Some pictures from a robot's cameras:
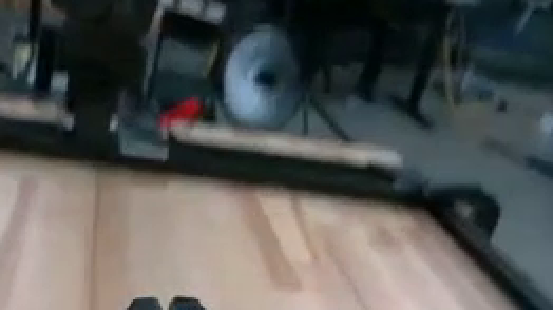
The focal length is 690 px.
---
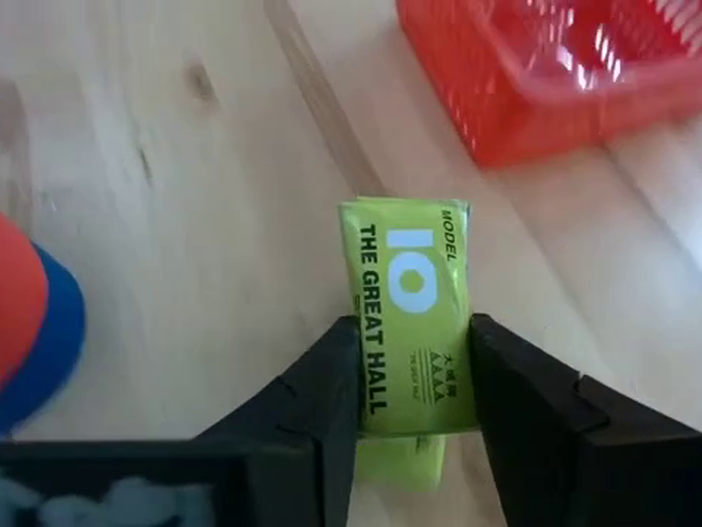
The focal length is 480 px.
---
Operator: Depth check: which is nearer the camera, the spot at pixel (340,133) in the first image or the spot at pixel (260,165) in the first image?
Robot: The spot at pixel (260,165) in the first image
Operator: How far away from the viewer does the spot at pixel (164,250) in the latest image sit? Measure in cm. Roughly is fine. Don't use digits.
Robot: Sixteen centimetres
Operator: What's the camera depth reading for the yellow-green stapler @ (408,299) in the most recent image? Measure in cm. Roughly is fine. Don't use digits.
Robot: Ten centimetres
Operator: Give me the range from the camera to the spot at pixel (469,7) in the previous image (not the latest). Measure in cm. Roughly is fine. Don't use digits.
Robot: Four hundred seventy centimetres
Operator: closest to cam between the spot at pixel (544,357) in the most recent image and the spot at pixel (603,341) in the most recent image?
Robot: The spot at pixel (544,357) in the most recent image
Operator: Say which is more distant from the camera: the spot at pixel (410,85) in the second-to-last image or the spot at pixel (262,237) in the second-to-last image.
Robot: The spot at pixel (410,85) in the second-to-last image
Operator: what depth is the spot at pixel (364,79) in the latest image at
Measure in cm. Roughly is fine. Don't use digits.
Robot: Nineteen centimetres
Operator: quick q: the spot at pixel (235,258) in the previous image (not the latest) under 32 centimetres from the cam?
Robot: No
